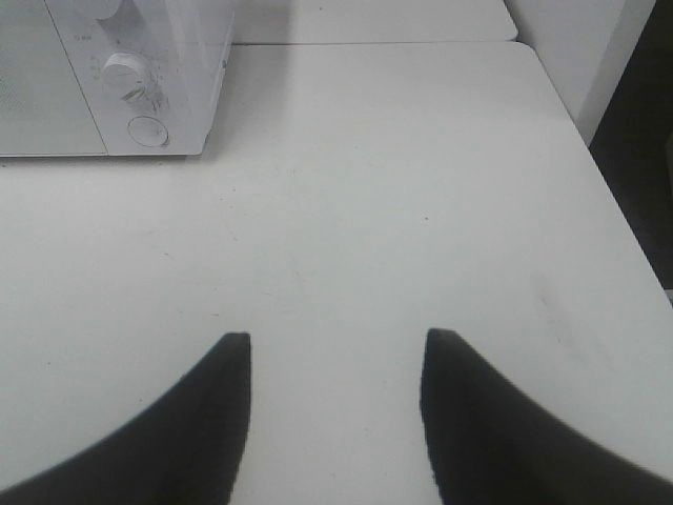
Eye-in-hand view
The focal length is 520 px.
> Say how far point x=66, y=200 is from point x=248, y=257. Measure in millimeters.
~193 mm
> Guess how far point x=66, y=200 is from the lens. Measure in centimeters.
Looks like 50.6 cm.
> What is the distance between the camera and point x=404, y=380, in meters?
0.383 m from the camera.
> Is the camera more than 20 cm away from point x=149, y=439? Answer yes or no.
no
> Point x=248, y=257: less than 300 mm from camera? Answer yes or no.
no
